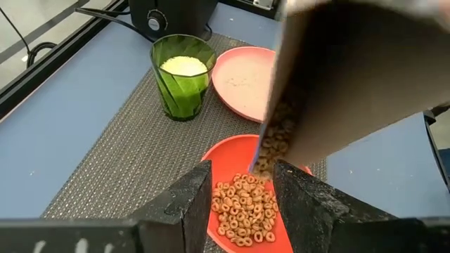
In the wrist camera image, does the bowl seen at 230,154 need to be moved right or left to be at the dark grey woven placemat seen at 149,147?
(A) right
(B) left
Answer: B
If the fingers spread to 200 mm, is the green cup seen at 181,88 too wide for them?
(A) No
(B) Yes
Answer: A
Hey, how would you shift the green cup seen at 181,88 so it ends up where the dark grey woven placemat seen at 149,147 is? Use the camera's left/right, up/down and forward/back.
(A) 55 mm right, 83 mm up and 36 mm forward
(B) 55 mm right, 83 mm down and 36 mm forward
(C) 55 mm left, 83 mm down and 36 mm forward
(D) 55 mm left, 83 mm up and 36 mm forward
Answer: C
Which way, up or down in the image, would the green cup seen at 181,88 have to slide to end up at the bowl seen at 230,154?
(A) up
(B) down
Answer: B
